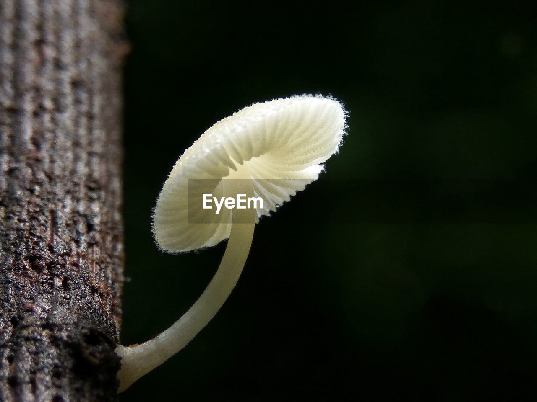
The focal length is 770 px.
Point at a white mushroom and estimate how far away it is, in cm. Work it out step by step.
Location: (235, 170)
Endpoints: (121, 390), (303, 95)
Apparent span = √((303 - 121)² + (390 - 95)²) = 347 px
Real span ≈ 1.5 cm
Depth = focal length · real span / apparent span = 770 · 1.5 / 347 = 3.3 cm
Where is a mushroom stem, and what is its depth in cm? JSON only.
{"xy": [193, 317], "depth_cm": 3.4}
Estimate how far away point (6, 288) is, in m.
0.031
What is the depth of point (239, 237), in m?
0.034
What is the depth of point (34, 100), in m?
0.044
